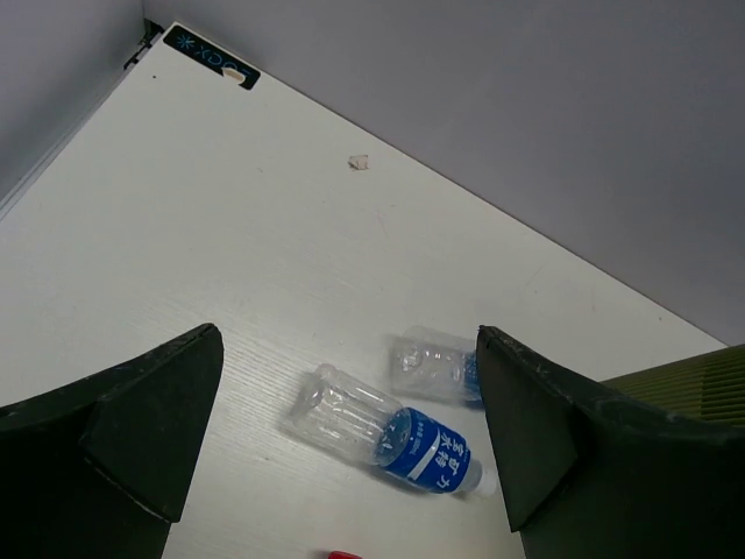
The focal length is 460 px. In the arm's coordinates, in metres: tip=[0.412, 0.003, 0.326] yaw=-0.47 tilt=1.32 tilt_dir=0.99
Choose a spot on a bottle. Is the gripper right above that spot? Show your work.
Bottle: at (340, 414)
Spot straight below the gripper: (223, 428)
Error right in the picture ≈ 0.107 m
Error up in the picture ≈ 0.019 m
Picture right, in the arm's axes = (cos(yaw), sin(yaw)) = (cos(-0.47), sin(-0.47)) = (0.892, -0.453)
Picture up, in the arm's axes = (-sin(yaw), cos(yaw)) = (0.453, 0.892)
Move = error right * picture right + error up * picture up = 0.107 * (0.892, -0.453) + 0.019 * (0.453, 0.892) = (0.104, -0.032) m
Goal = tip + move = (0.412, 0.003) + (0.104, -0.032) = (0.516, -0.029) m
Distance to move = sqrt(0.104^2 + (-0.032)^2) = 0.109 m
Lined up (within 0.02 m)? 0.109 >= 0.02, so no
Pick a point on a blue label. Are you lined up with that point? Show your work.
Blue label: at (433, 462)
Spot straight below the gripper: (223, 428)
Error right in the picture ≈ 0.176 m
Error up in the picture ≈ -0.026 m
Picture right, in the arm's axes = (cos(yaw), sin(yaw)) = (cos(-0.47), sin(-0.47)) = (0.892, -0.453)
Picture up, in the arm's axes = (-sin(yaw), cos(yaw)) = (0.453, 0.892)
Move = error right * picture right + error up * picture up = 0.176 * (0.892, -0.453) + (-0.026) * (0.453, 0.892) = (0.145, -0.103) m
Goal = tip + move = (0.412, 0.003) + (0.145, -0.103) = (0.557, -0.100) m
Distance to move = sqrt(0.145^2 + (-0.103)^2) = 0.178 m
Lined up (within 0.02 m)? 0.178 >= 0.02, so no
